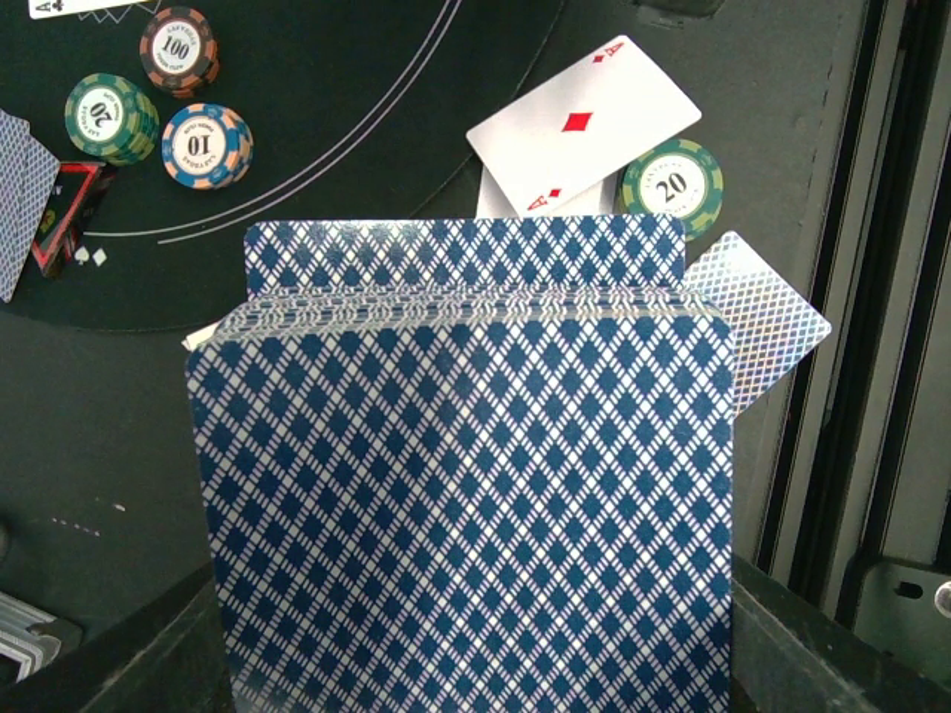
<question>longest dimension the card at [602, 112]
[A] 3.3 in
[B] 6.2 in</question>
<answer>A</answer>
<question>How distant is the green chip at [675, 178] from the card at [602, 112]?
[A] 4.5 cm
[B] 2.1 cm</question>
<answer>A</answer>
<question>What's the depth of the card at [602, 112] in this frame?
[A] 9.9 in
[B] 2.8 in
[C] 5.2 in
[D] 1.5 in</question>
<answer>A</answer>
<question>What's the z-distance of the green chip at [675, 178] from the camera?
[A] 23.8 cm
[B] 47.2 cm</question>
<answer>A</answer>
